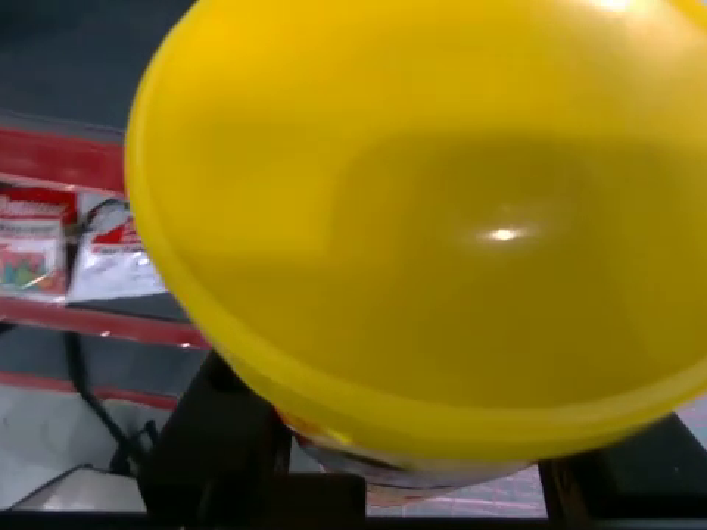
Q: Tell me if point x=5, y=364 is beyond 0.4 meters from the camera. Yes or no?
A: Yes
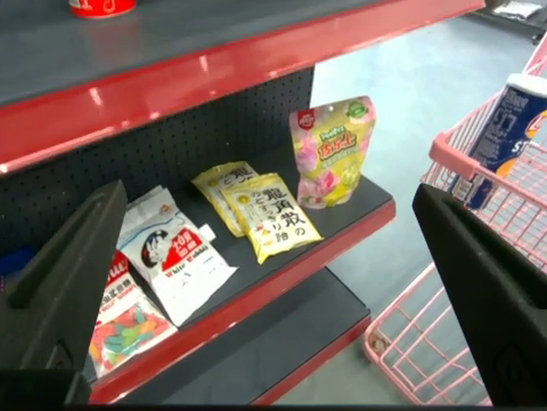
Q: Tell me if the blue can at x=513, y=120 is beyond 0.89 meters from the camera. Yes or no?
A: No
